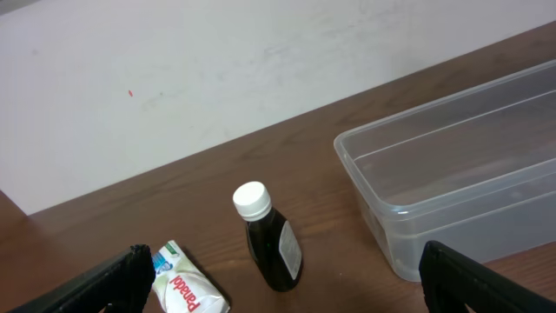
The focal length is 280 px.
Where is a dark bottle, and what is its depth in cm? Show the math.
Pixel: (273, 243)
Endpoints: (248, 245), (289, 227)
Apparent span = √((289 - 248)² + (245 - 227)²) = 45 px
Real span ≈ 4.2 cm
Depth = focal length · real span / apparent span = 280 · 4.2 / 45 = 26.1 cm
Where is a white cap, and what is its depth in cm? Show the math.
Pixel: (252, 196)
Endpoints: (244, 184), (260, 218)
Apparent span = √((260 - 244)² + (218 - 184)²) = 38 px
Real span ≈ 3.2 cm
Depth = focal length · real span / apparent span = 280 · 3.2 / 38 = 23.6 cm
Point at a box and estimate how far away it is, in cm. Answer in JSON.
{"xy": [450, 162], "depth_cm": 33.6}
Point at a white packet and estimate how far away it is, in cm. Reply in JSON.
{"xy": [186, 291], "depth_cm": 27.6}
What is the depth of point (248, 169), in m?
0.500
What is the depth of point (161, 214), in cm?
46.8
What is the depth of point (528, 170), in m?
0.189
